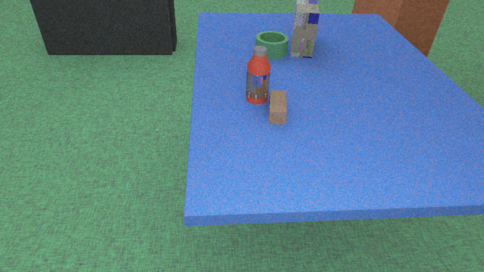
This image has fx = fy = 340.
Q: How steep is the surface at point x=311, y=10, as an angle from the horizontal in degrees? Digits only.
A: 2
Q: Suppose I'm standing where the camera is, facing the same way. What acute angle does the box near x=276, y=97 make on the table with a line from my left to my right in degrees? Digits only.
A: 86
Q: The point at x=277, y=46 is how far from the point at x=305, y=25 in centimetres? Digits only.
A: 9.9
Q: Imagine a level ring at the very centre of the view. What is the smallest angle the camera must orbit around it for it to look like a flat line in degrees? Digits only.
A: 38
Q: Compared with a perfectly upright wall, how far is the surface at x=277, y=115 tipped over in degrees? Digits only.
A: 1
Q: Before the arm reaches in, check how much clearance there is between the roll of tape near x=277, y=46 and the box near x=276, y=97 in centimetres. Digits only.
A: 23.6
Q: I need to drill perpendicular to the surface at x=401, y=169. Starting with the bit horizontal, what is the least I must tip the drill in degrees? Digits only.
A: 90
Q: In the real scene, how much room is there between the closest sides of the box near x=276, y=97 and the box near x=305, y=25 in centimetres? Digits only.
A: 26.4
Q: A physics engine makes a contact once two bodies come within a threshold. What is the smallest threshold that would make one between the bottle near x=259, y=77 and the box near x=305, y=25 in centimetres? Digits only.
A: 24.1
